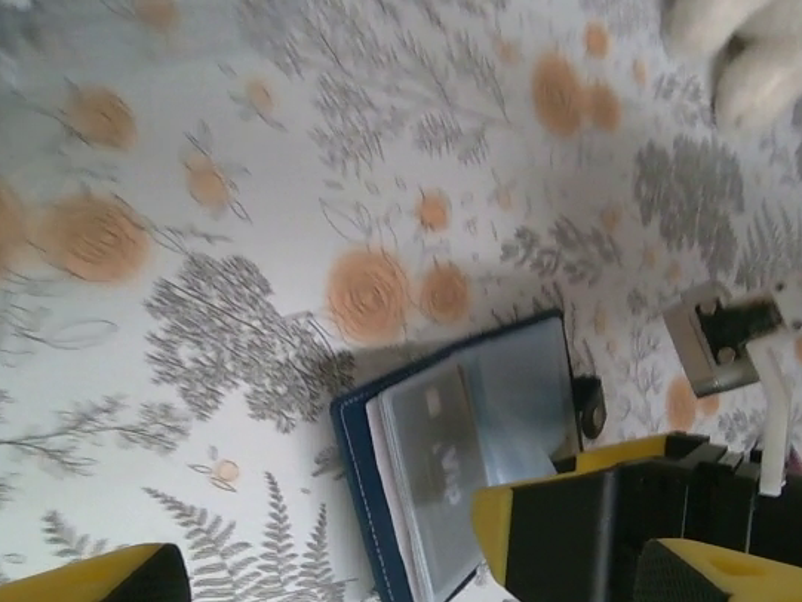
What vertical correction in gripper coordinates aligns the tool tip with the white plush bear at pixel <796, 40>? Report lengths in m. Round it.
0.09 m up
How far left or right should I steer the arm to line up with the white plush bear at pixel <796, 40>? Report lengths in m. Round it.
0.26 m right
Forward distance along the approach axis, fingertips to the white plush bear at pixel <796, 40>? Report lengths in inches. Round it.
~14 in
